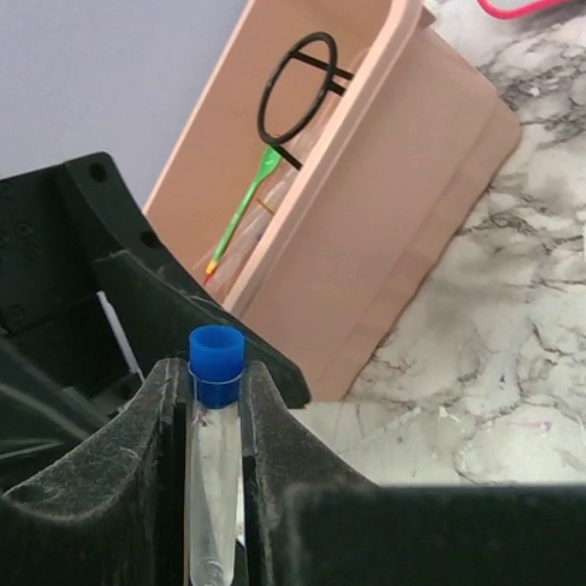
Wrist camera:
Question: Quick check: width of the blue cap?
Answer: 12 mm

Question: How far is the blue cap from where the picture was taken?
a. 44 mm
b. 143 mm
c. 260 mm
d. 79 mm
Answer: b

